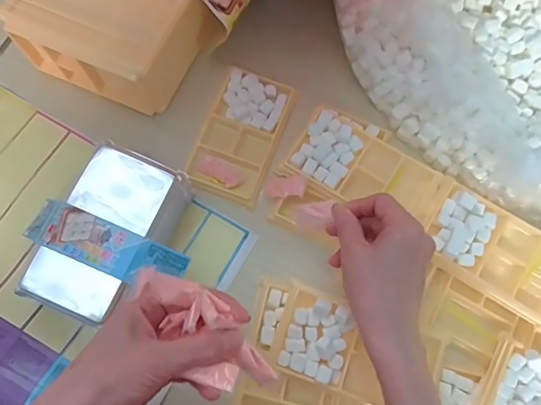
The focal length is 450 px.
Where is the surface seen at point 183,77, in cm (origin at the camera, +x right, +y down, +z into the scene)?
(-8.8, -12.6, 45.9)

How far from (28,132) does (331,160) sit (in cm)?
29.2

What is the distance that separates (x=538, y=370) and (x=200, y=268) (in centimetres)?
30.0

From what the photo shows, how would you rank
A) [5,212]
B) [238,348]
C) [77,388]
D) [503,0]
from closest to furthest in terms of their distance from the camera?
[77,388] → [238,348] → [5,212] → [503,0]

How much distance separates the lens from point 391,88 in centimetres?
44.0

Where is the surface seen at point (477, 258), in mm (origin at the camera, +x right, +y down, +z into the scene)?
(184, 49, 401)

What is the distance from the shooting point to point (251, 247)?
0.421 metres

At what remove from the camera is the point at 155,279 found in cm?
27.6

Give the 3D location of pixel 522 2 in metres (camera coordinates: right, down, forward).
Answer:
(0.259, -0.206, 0.465)

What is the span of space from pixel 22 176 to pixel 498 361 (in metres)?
0.455

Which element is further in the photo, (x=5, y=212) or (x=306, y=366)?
(x=5, y=212)

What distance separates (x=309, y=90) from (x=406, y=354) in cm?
29.4

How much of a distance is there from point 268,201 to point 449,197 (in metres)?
0.166

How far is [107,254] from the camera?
0.350m

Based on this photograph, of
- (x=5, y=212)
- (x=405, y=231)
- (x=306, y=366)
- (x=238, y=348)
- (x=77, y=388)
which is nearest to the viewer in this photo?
(x=77, y=388)

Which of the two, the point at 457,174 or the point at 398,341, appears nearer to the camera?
the point at 398,341

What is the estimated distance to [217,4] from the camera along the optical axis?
40.2 centimetres

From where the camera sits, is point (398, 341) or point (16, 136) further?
point (16, 136)

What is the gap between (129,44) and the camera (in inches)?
15.28

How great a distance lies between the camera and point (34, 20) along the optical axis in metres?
0.390

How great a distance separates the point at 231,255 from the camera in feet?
1.367

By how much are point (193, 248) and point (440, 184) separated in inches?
9.34

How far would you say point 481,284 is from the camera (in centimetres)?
39.8
